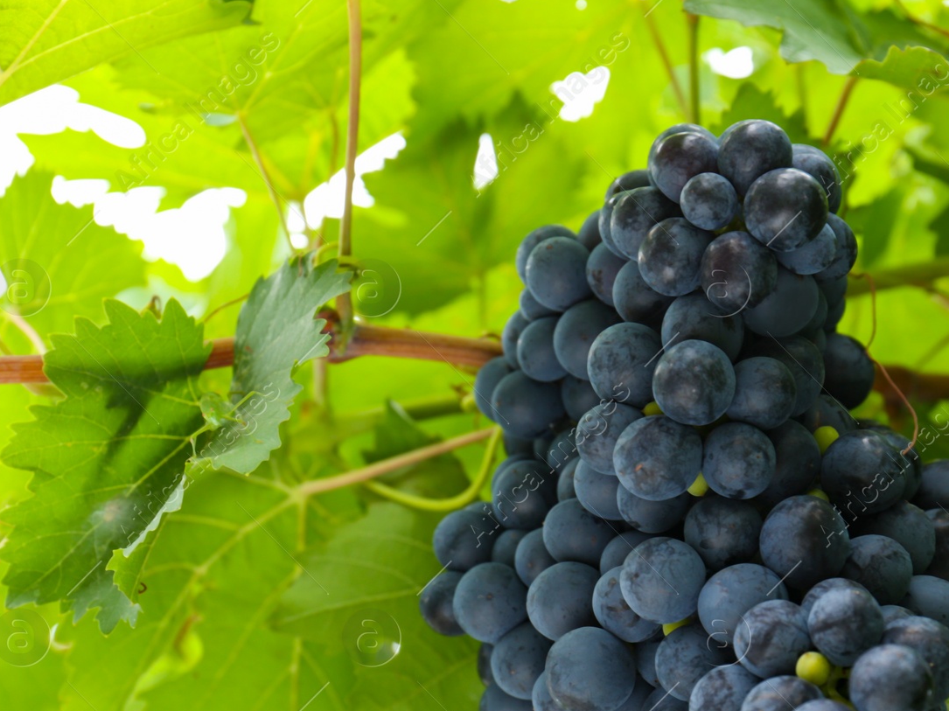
[INFO] far object the green grape leaf near (x=103, y=456) vs the grape cluster near (x=712, y=512): The green grape leaf.
